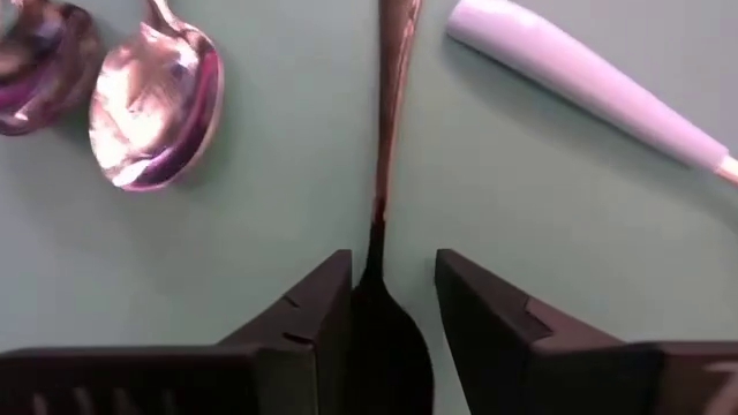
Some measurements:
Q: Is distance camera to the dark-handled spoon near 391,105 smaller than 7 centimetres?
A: no
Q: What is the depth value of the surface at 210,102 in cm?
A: around 10.7 centimetres
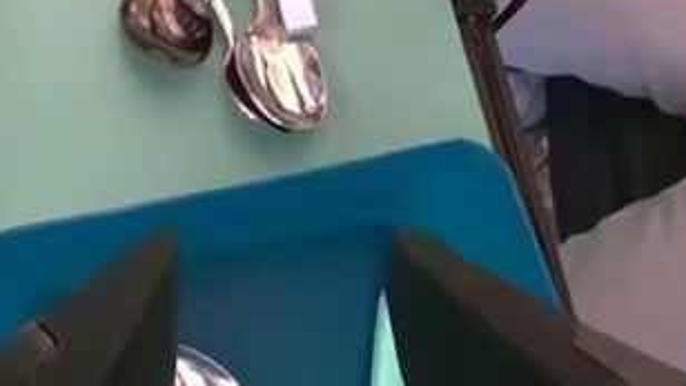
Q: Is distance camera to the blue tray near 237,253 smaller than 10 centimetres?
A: no
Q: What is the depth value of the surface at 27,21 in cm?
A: around 28.1 centimetres
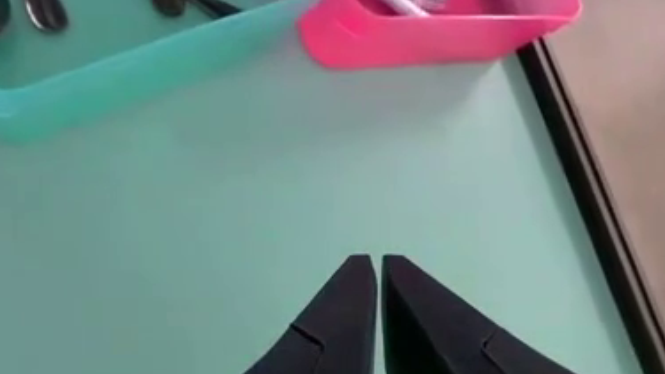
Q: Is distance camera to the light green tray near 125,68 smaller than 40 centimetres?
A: yes
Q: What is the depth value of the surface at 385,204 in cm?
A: around 34.4 centimetres
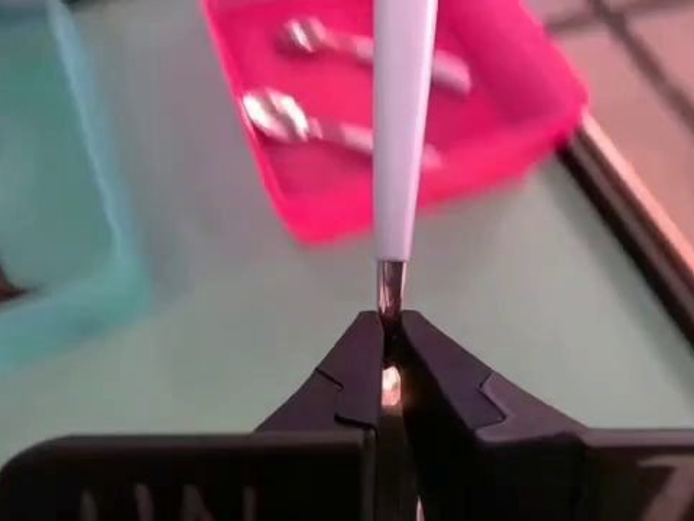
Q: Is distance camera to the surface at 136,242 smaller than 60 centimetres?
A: yes
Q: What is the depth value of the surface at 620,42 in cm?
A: around 155.7 centimetres
